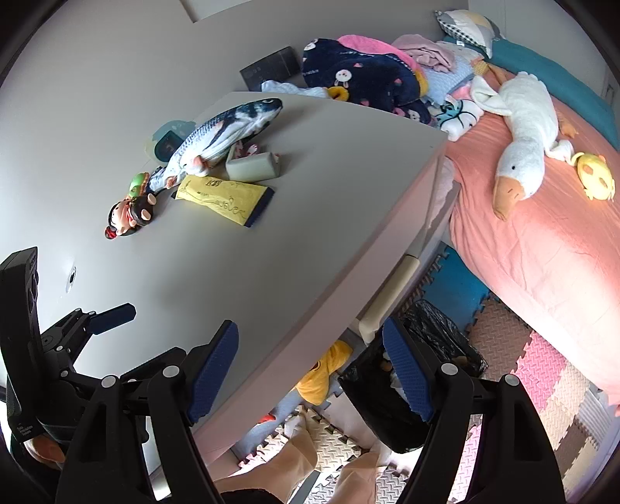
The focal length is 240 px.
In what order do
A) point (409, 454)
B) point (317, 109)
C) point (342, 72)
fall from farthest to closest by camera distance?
point (409, 454) → point (342, 72) → point (317, 109)

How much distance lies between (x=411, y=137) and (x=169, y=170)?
12.39 inches

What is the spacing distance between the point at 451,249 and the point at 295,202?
0.914 meters

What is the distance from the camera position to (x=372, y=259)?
22.2 cm

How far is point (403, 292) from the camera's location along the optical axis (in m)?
0.615

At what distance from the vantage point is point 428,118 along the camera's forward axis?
435mm

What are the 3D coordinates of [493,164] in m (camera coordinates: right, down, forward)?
(0.507, -0.269, 0.475)

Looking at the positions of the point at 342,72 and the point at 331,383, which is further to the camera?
the point at 331,383

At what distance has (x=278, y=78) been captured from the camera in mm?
495

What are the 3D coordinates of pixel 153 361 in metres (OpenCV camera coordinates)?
(-0.100, 0.064, 0.117)

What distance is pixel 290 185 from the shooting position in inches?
9.24

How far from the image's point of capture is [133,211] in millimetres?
252

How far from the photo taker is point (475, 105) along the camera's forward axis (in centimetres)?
51.4

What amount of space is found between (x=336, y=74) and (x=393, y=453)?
3.873 ft

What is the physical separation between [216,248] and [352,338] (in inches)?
29.91

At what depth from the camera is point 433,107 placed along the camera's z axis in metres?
0.530

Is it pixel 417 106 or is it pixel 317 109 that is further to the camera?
pixel 417 106

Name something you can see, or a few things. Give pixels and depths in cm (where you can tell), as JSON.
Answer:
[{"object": "black-lined trash bin", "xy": [438, 349]}, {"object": "grey block", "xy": [252, 167], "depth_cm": 22.7}, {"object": "pink bed", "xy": [543, 217]}, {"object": "goose plush", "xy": [523, 147]}, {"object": "plush fish", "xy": [225, 132], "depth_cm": 23.2}]
